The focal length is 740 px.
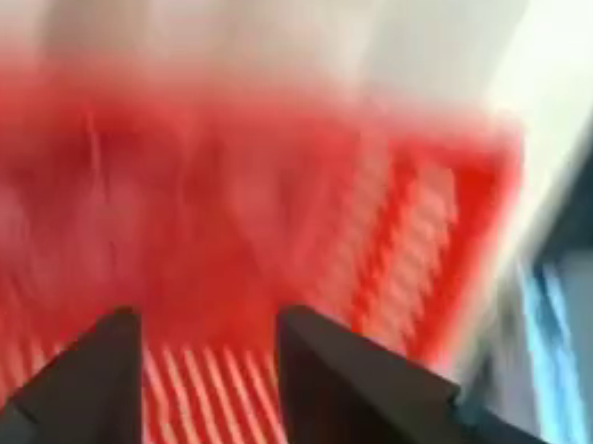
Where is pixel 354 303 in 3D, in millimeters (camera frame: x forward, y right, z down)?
(228, 16, 24)

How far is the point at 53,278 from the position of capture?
212 mm

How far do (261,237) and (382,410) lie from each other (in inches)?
6.38

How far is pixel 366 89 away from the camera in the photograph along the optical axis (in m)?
0.229

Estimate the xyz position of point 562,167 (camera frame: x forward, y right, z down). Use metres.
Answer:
(0.272, 0.087, -0.018)

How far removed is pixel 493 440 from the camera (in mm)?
71

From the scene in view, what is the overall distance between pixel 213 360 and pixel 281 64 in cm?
9.7

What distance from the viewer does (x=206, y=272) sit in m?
0.233

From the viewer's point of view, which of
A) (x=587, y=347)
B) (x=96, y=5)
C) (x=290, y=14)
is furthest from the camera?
(x=587, y=347)

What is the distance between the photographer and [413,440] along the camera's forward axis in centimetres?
6.9

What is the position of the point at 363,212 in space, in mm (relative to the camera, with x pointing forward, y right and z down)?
(225, 18, -3)

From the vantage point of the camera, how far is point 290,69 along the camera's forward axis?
216 mm

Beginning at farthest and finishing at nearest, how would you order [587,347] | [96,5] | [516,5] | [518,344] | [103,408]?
1. [587,347]
2. [518,344]
3. [516,5]
4. [96,5]
5. [103,408]

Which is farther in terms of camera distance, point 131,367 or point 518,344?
point 518,344

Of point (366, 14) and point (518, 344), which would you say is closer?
point (366, 14)

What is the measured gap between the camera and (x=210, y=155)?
8.51 inches

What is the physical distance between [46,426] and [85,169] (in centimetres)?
14.6

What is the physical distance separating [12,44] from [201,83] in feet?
0.174

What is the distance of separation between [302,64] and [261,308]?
8.0 cm

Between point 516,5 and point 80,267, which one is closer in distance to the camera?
point 80,267

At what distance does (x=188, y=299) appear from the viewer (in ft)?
0.767

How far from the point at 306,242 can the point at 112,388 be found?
167 mm

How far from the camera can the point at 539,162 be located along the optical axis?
267mm
